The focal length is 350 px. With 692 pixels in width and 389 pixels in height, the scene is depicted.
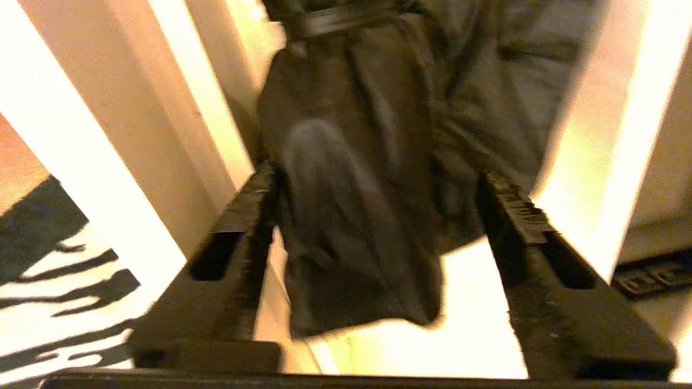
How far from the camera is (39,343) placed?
751 mm

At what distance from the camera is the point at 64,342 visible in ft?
2.47

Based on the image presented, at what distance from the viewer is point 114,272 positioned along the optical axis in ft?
2.10

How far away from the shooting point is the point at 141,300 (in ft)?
2.29

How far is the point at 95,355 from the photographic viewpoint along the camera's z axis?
77.7 centimetres

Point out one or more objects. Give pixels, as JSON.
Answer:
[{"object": "loose fabric", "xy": [351, 195]}]

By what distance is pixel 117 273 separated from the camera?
25.42 inches
